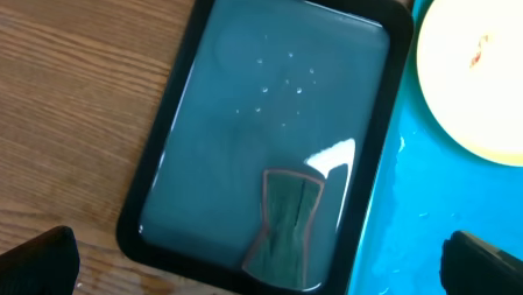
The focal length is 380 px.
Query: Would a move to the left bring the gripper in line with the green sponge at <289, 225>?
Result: no
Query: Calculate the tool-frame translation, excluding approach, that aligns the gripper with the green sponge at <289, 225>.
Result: 2.5 cm to the right; 16.0 cm down
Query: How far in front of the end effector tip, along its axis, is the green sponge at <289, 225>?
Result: 18.4 cm
